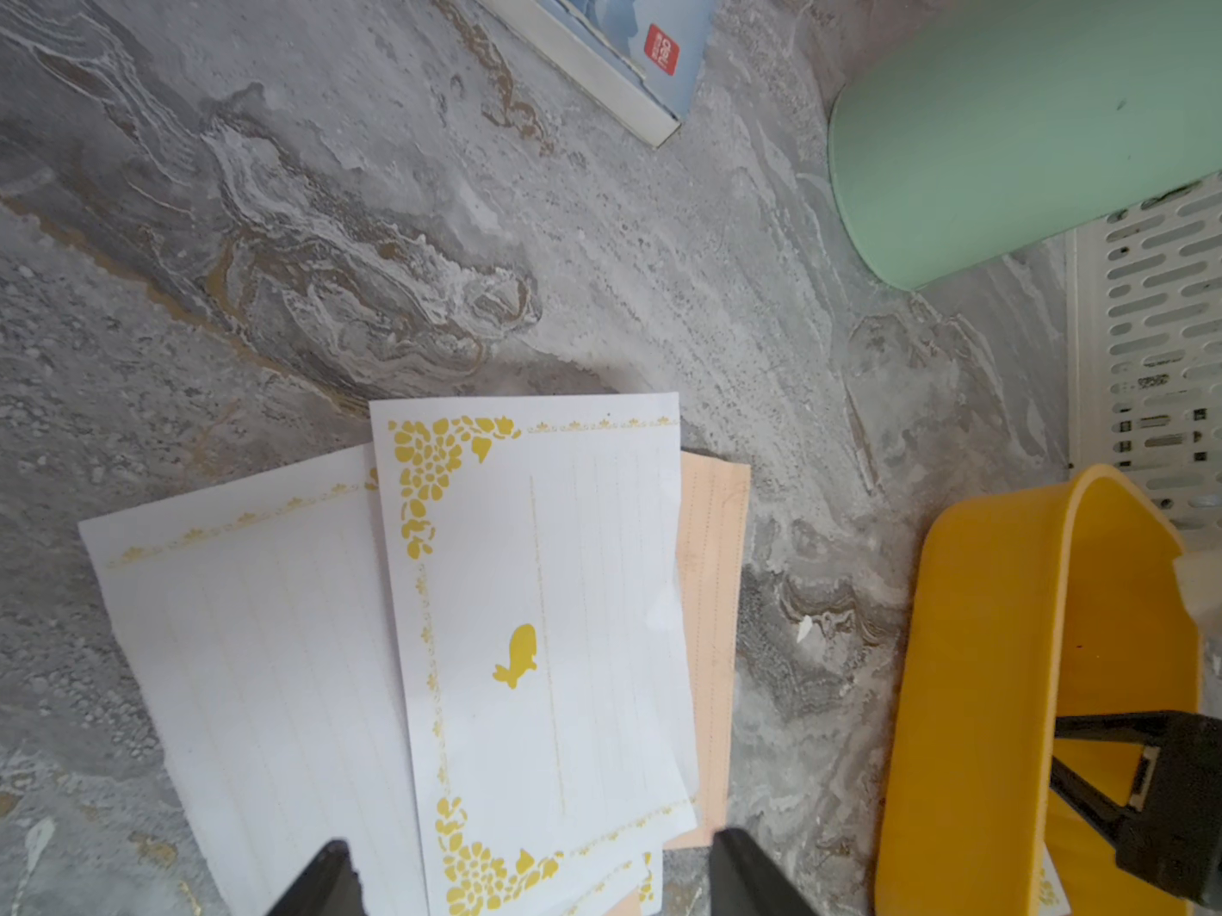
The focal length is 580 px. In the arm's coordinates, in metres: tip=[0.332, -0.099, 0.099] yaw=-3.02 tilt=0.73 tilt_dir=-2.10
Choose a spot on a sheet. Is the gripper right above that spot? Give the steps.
Sheet: at (530, 497)
Spot straight below the gripper: (405, 746)
Error right in the image ≈ 0.036 m
Error up in the image ≈ 0.067 m
Image right, in the arm's axes = (cos(yaw), sin(yaw)) = (cos(-3.02), sin(-3.02)) = (-0.993, -0.121)
Image up, in the arm's axes = (-sin(yaw), cos(yaw)) = (0.121, -0.993)
Move = error right * image right + error up * image up = 0.036 * (-0.993, -0.121) + 0.067 * (0.121, -0.993) = (-0.028, -0.071) m
Goal = tip + move = (0.332, -0.099) + (-0.028, -0.071) = (0.304, -0.170) m
Length of the move = sqrt((-0.028)^2 + (-0.071)^2) = 0.076 m
Lined up (within 0.02 m)? 0.076 >= 0.02, so no
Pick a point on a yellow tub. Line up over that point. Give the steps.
Yellow tub: at (1052, 626)
Spot straight below the gripper: (405, 746)
Error right in the image ≈ 0.232 m
Error up in the image ≈ 0.026 m
Image right, in the arm's axes = (cos(yaw), sin(yaw)) = (cos(-3.02), sin(-3.02)) = (-0.993, -0.121)
Image up, in the arm's axes = (-sin(yaw), cos(yaw)) = (0.121, -0.993)
Move = error right * image right + error up * image up = 0.232 * (-0.993, -0.121) + 0.026 * (0.121, -0.993) = (-0.227, -0.054) m
Goal = tip + move = (0.332, -0.099) + (-0.227, -0.054) = (0.105, -0.153) m
Length of the move = sqrt((-0.227)^2 + (-0.054)^2) = 0.233 m
Lined up to begin with (within 0.02 m)? 0.233 >= 0.02, so no
